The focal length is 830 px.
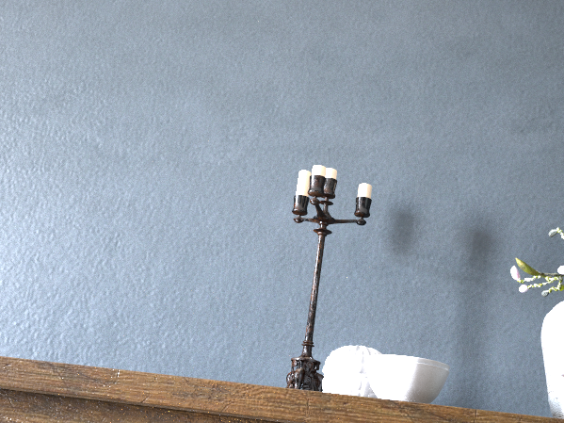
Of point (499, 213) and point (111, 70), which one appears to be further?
point (111, 70)

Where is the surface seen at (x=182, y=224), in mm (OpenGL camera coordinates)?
(-197, -26, -1656)

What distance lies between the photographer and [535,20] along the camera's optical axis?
1651mm

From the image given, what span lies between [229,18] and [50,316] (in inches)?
28.3

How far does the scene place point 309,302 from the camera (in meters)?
1.55

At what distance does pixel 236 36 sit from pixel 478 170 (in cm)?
59

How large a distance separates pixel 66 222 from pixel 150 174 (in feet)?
0.64

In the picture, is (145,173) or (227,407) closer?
(227,407)

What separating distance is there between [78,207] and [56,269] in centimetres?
13

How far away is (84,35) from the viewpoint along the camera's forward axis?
1853 mm

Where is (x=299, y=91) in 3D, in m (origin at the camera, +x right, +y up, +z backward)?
(0.04, 0.24, -1.70)

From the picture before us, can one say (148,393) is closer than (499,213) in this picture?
Yes

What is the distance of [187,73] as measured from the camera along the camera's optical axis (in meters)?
1.77

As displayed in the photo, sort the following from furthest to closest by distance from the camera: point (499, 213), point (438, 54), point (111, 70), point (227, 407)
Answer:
point (111, 70)
point (438, 54)
point (499, 213)
point (227, 407)

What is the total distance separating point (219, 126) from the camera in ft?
5.62

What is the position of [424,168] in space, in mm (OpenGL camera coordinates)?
(273, 83, -1594)

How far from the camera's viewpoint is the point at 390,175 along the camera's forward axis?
1.60 metres

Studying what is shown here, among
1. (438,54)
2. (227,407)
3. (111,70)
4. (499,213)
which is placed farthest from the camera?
(111,70)

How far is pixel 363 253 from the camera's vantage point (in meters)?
1.56

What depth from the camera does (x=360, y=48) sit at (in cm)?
171

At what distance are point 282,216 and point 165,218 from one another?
0.24 m

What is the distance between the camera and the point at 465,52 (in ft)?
5.44

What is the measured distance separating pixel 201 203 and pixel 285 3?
0.47 metres
